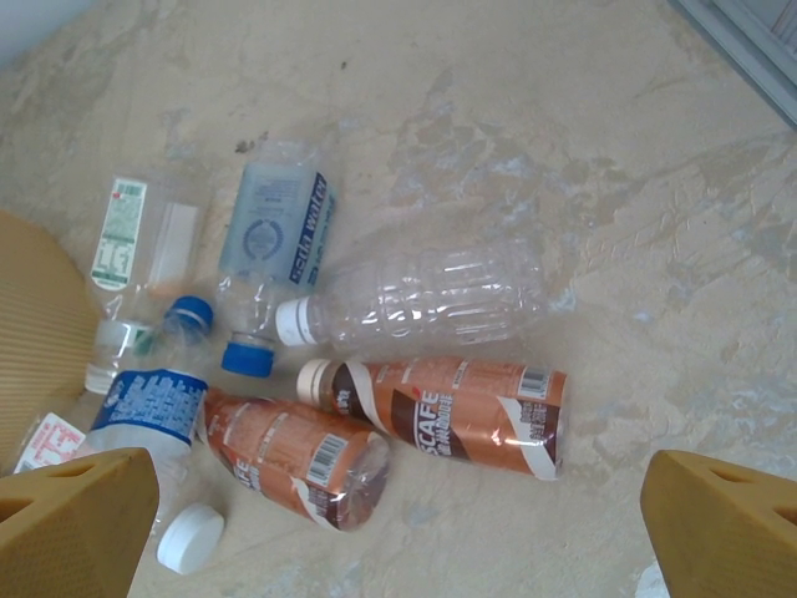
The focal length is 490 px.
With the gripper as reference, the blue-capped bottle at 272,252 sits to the left.
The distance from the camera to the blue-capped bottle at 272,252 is 0.314 metres.
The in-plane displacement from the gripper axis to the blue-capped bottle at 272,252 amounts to 0.082 metres left and 0.044 metres down.
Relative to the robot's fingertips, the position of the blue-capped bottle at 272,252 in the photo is higher.
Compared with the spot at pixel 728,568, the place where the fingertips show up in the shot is higher.
